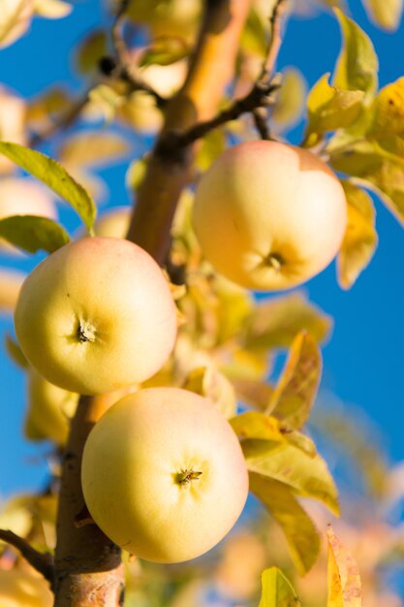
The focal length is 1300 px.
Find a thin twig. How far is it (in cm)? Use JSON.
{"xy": [219, 119], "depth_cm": 62.6}
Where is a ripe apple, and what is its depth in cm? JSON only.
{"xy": [165, 475], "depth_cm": 50.9}
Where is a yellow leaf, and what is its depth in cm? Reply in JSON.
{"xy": [357, 236], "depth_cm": 65.5}
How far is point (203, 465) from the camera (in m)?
0.515
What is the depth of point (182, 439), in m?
0.516
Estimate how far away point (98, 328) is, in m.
0.522
